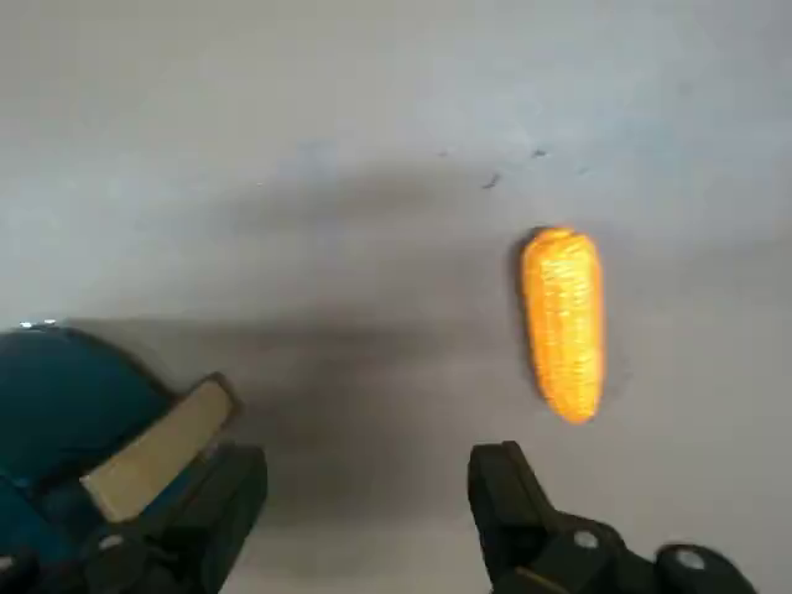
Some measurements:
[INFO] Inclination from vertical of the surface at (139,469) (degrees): 6
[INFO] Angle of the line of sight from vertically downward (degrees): 16
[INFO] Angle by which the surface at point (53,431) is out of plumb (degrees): 3
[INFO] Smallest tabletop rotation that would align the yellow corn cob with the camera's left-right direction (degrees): 80
